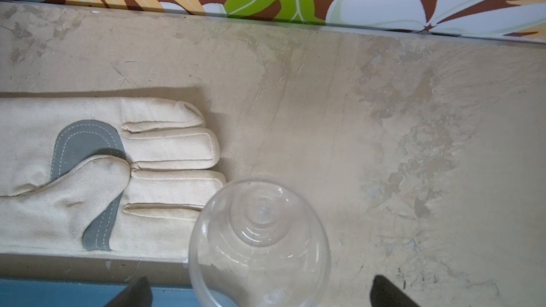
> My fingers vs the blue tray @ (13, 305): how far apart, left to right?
21.8 cm left
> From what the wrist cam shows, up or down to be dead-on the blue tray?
down
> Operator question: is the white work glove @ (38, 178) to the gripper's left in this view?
yes
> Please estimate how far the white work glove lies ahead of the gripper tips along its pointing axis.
10.9 cm
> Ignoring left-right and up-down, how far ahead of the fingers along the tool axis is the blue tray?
5.9 cm
